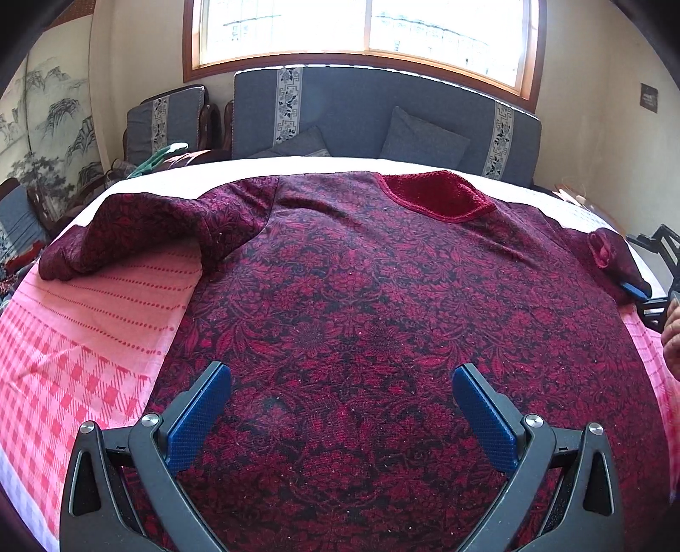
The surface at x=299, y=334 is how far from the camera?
14.9 cm
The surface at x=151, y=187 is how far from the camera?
35.3 cm
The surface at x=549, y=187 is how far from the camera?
111.4 cm
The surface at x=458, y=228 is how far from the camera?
25.6 cm
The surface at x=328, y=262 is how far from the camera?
19.4 cm
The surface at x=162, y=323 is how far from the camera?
16.0 cm
